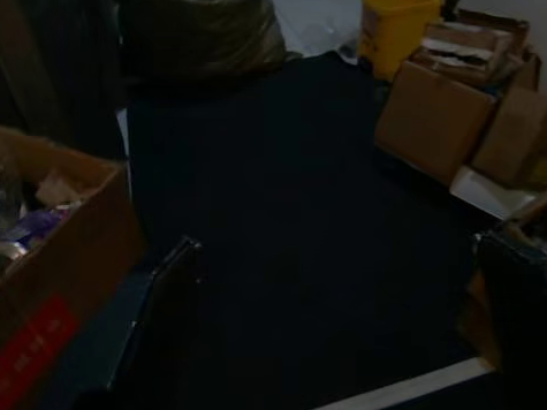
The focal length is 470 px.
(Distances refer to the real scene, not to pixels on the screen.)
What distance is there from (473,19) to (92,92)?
917 millimetres

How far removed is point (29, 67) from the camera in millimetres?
696

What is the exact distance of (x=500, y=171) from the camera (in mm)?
1005

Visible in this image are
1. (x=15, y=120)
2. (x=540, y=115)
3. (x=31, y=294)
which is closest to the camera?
(x=31, y=294)

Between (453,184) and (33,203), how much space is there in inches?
34.96

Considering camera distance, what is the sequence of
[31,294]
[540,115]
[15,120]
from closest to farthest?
[31,294]
[15,120]
[540,115]

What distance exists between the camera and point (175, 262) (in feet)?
0.300

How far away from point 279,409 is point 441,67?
0.814m

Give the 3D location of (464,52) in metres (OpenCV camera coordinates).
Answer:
(0.436, -0.349, 1.038)

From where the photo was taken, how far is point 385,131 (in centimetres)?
119.4

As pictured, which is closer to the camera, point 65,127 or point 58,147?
point 58,147

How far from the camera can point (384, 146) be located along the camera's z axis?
1.203 m

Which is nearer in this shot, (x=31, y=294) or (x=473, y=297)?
(x=31, y=294)

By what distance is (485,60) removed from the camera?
101.9cm

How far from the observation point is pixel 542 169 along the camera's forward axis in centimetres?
98.4

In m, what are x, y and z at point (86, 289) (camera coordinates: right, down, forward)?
(-0.189, 0.086, 0.496)

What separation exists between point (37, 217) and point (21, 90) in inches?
12.89

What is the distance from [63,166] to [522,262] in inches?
19.99

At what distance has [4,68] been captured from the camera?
0.686m

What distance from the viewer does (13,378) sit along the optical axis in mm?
440

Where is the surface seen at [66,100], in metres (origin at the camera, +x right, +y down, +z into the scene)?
(-0.341, -0.173, 0.795)

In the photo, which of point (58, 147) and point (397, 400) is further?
point (397, 400)

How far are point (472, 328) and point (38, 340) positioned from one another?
731 millimetres
